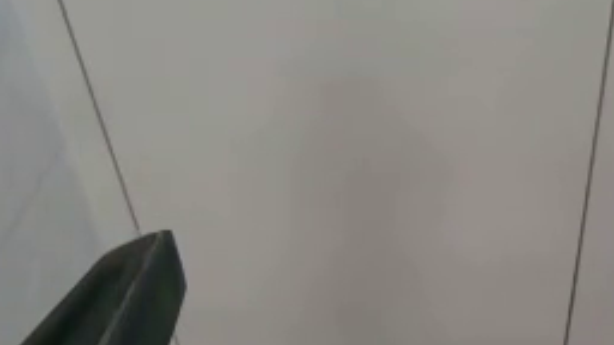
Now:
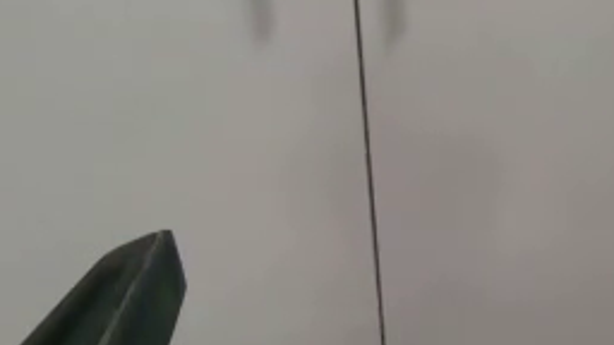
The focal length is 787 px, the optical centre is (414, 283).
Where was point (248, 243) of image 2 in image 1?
[476, 180]
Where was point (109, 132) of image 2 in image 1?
[377, 75]
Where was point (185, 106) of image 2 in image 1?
[452, 50]
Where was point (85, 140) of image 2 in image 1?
[353, 82]
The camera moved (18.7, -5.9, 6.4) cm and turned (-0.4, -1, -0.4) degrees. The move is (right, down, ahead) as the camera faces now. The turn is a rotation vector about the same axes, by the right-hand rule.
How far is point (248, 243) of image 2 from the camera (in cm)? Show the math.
In image 1: (476, 180)
Lens distortion: small
Corrected for the turn = (476, 180) rotated by (0.4, 1, 0.4) degrees = (491, 175)
Disparity in x = 491 - 248 = 243 px
Pixels from centre = 491 - 414 = 77 px
Depth = (focal length · move right - pixels from centre · move ahead) / disparity = (787 · 18.7 - 77 · 6.4) / 243 = (14716.9 - 492.8) / 243 = 14224.1 / 243 = 58.5 cm
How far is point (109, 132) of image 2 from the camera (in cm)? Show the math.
In image 1: (377, 75)
Lens distortion: small
Corrected for the turn = (377, 75) rotated by (0.4, 1, 0.4) degrees = (392, 69)
Disparity in x = 392 - 109 = 283 px
Pixels from centre = 392 - 414 = -22 px
Depth = (focal length · move right - pixels from centre · move ahead) / disparity = (787 · 18.7 - (-22) · 6.4) / 283 = (14716.9 - (-140.8)) / 283 = 14857.7 / 283 = 52.5 cm
